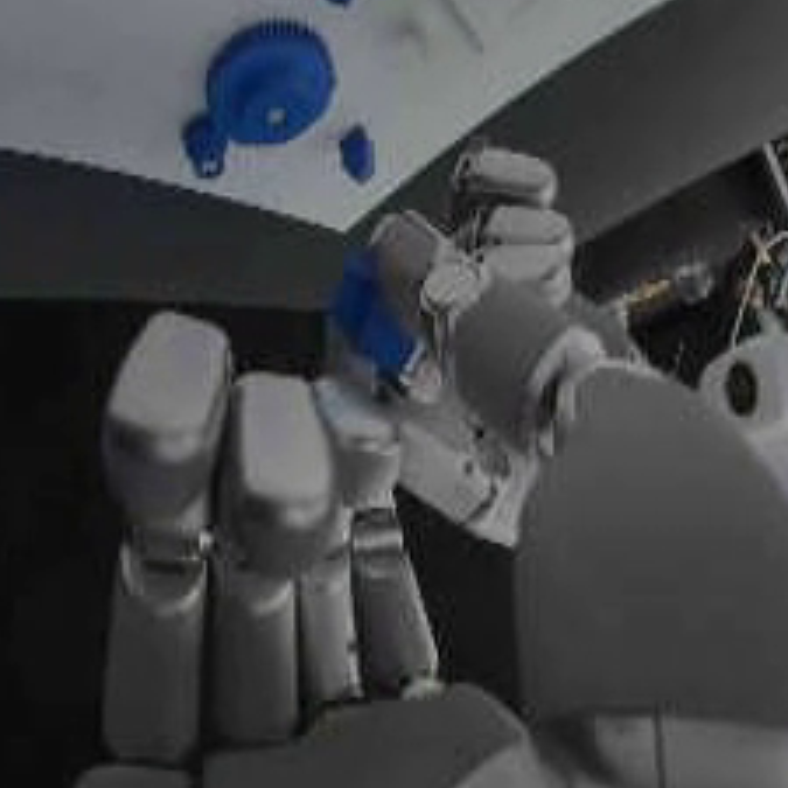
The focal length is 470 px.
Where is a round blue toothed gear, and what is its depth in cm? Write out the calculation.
Position in the image: (271, 85)
Edges: (271, 22), (271, 145)
Size in the image = 145 - 22 = 123 px
Real size: about 4.8 cm
Distance from the camera = focal length * real size / size in the image = 470 * 4.8 / 123 = 18.3 cm
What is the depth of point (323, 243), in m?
0.381
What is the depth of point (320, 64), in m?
0.186
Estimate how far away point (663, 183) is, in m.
0.564
